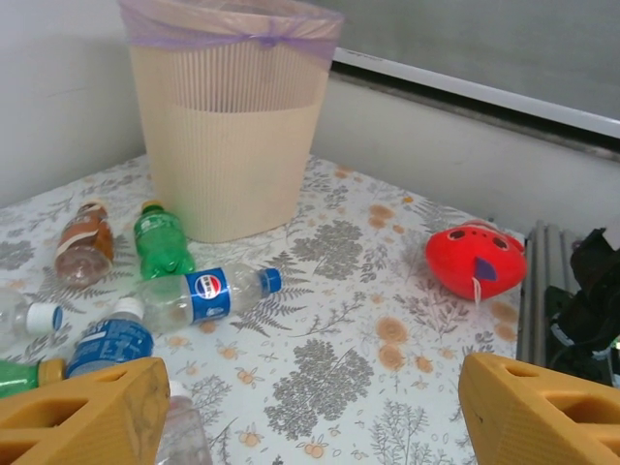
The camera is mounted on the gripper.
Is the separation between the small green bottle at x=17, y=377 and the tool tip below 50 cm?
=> yes
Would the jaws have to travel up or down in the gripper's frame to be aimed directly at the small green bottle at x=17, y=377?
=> down
